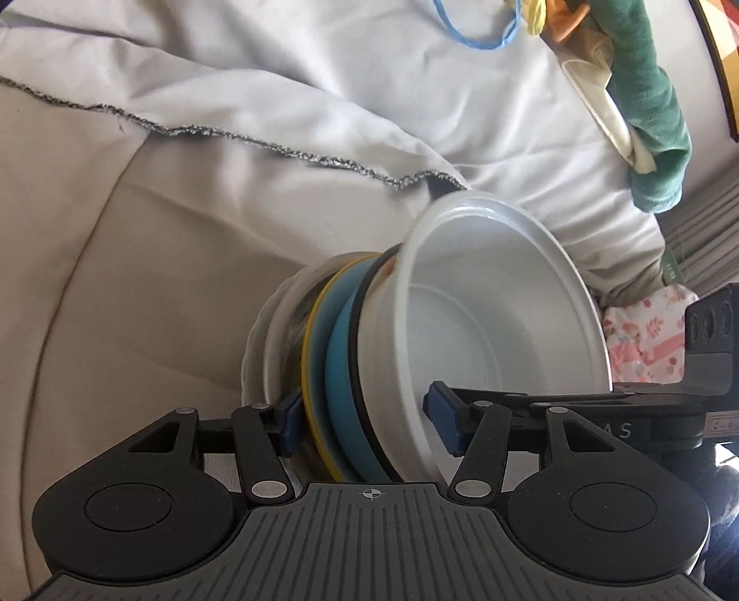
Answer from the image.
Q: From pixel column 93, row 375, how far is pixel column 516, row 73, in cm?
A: Around 54.1 cm.
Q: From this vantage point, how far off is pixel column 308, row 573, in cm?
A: 4.0 cm.
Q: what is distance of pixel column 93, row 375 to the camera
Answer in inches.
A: It's roughly 5.8 in from the lens.
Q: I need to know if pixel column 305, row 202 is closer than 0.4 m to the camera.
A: Yes.
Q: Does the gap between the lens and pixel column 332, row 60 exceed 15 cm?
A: Yes.
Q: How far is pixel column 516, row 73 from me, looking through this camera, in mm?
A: I'd say 358 mm.
